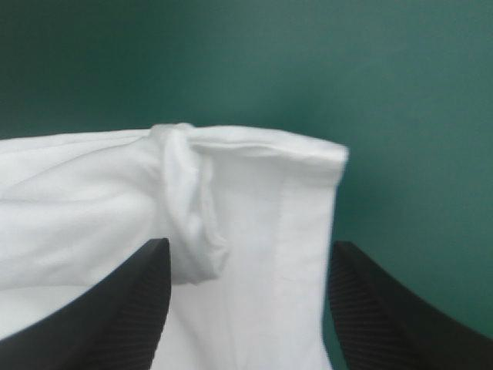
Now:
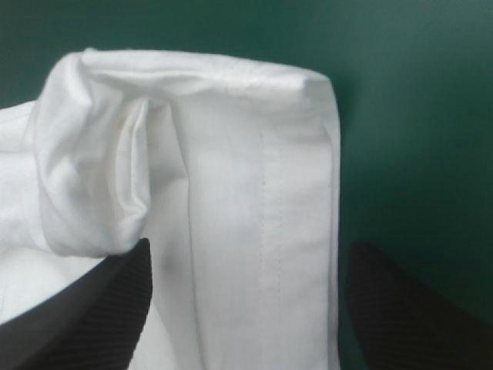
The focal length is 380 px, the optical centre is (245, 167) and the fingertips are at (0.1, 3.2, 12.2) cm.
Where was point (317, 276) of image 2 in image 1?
[313, 280]
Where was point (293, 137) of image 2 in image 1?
[312, 184]
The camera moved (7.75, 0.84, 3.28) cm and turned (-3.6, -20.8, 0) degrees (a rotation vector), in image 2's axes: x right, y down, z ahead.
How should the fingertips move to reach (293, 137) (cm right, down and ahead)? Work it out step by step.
Match in image 1: (312, 184)
Lens distortion: small
With the camera's turn undone = (312, 184) rotated by (3.6, 20.8, 0) degrees = (471, 161)
Disparity in x = 471 - 293 = 178 px
Pixels from centre = 471 - 245 = 226 px
Depth = (focal length * move right - pixels from centre * move ahead) / disparity = (380 * 7.75 - 226 * 3.28) / 178 = (2945 - 741.28) / 178 = 2203.72 / 178 = 12.4 cm
Right of the camera = (x - centre x) * depth / focal length = (293 - 245) * 12.4 / 380 = 1.6 cm
Down from the camera = (y - centre y) * depth / focal length = (137 - 167) * 12.4 / 380 = -1.0 cm
From the fingertips = (right, down, depth) - fingertips = (1.6, -1.0, 12.4) - (0.1, 3.2, 12.2) = (1.5, -4.2, 0.2) cm
If I closed now, would that point be between the fingertips? no
